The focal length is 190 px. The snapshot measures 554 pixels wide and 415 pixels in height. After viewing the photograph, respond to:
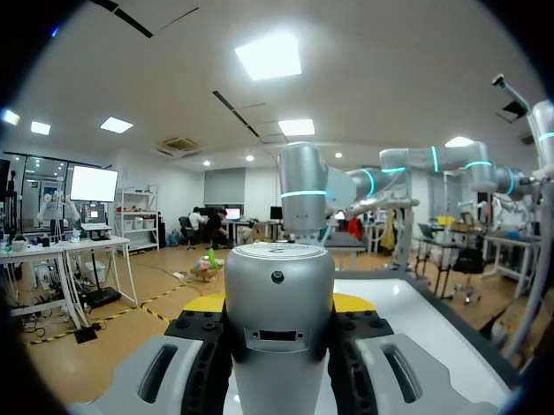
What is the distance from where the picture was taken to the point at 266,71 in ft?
5.396

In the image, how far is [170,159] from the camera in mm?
4560

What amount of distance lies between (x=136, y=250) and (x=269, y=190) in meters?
3.919

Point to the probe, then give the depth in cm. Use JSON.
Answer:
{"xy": [278, 288], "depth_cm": 6.7}

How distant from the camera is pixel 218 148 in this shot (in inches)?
169.90

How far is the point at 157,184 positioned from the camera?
4240mm

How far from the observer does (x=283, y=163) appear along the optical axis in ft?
1.292

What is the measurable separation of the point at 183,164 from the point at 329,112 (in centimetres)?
423.6

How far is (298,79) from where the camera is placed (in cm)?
190.8

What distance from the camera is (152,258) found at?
10.591 ft

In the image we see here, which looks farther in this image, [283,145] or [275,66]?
[283,145]

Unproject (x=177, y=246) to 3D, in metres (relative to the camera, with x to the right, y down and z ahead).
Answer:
(-2.760, 1.060, 4.562)

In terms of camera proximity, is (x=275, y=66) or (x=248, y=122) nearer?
(x=275, y=66)

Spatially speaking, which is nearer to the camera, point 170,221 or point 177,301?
point 177,301

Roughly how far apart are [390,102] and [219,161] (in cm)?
434.6

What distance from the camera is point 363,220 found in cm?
434.5

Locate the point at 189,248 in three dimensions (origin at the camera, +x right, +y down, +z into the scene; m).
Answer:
(-2.339, 1.077, 4.526)

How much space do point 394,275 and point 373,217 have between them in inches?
161.99
